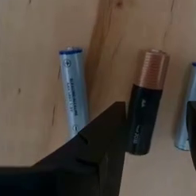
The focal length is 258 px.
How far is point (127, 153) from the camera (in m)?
0.131
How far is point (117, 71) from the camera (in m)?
0.122
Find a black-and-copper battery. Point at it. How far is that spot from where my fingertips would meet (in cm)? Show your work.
Where the fingertips would meet: at (154, 113), depth ≈ 11.0 cm
Black-and-copper battery: at (145, 107), depth ≈ 11.5 cm
Forward = object depth - fingertip depth = 11.5 - 11.0 = 0.5 cm
Right of the fingertips ≈ -0.3 cm
Down from the fingertips ≈ -0.2 cm
Total distance = sqrt(forward^2 + right^2 + down^2) = sqrt(0.5^2 + (-0.3)^2 + (-0.2)^2) = 0.6 cm
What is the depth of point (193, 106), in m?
0.099
